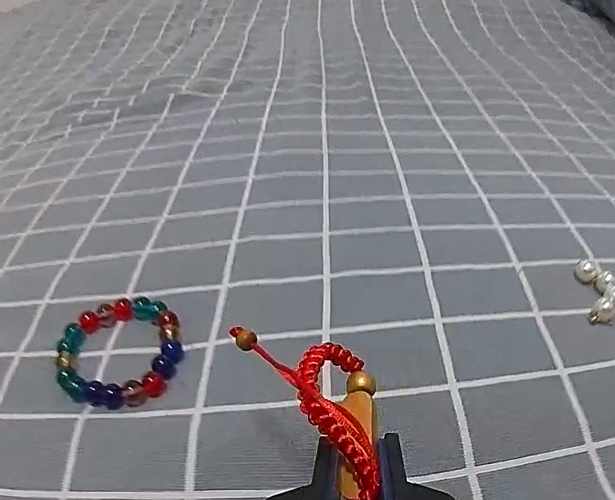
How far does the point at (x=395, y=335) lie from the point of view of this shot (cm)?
approximately 21.0 centimeters
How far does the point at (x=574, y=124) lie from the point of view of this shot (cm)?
approximately 42.6 centimeters
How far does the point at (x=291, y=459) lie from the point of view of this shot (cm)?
approximately 16.3 centimeters
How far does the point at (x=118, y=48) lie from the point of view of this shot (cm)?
approximately 67.5 centimeters
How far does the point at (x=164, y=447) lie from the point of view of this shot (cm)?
approximately 17.0 centimeters
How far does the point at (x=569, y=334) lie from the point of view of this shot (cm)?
approximately 20.4 centimeters
